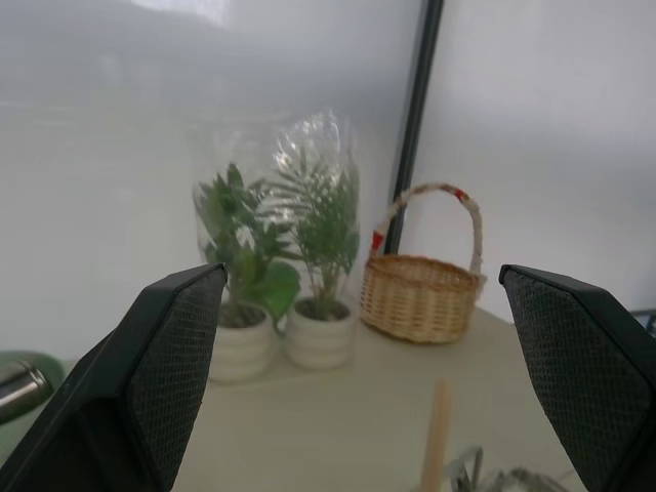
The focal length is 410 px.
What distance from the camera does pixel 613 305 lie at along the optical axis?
0.072 meters

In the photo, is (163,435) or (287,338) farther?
(287,338)

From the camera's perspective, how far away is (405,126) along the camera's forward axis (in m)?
0.899

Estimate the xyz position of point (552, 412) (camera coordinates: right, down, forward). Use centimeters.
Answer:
(4.5, 3.4, 8.1)

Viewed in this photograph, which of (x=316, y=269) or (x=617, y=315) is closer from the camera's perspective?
(x=617, y=315)

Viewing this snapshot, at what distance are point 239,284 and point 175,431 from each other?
17.45 inches

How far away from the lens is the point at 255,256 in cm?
51.0

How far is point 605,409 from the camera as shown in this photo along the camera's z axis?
0.066 metres

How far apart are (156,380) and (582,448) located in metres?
0.075

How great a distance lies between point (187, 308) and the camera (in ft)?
0.253

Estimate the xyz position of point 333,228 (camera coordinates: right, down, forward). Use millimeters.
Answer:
(7, -24, 525)

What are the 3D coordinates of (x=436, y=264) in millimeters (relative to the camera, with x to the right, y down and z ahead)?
(209, 35, 788)

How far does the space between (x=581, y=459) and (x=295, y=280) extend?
47.5cm

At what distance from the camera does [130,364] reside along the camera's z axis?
60 mm

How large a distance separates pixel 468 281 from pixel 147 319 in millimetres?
698

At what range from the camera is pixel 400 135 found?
90.0 cm

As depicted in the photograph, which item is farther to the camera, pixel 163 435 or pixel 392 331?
pixel 392 331

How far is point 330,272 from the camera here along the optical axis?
546 millimetres

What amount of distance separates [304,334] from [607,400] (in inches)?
19.39

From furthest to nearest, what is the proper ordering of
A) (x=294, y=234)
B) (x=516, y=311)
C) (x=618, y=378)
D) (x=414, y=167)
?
(x=414, y=167), (x=294, y=234), (x=516, y=311), (x=618, y=378)

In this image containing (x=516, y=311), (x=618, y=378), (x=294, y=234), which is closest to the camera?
(x=618, y=378)

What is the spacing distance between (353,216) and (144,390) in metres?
0.491

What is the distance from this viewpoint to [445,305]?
632 millimetres
